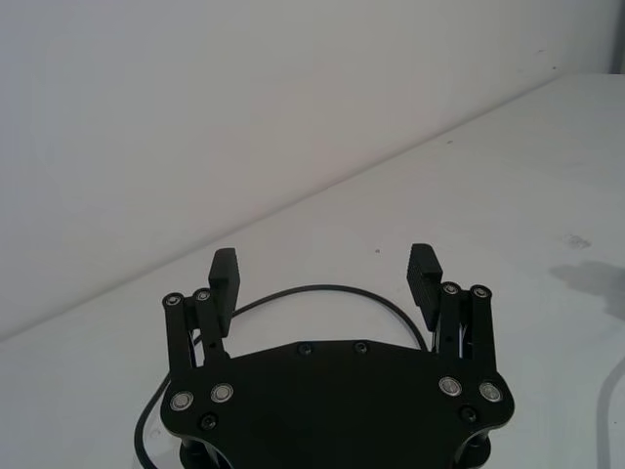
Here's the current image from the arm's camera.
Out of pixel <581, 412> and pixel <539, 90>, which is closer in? Pixel <581, 412>.
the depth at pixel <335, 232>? 46.2 cm.
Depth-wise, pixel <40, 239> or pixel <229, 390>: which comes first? Pixel <229, 390>.
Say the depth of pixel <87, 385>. 35.2 cm.
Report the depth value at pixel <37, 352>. 39.2 cm.
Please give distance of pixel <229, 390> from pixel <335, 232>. 36.8 cm.
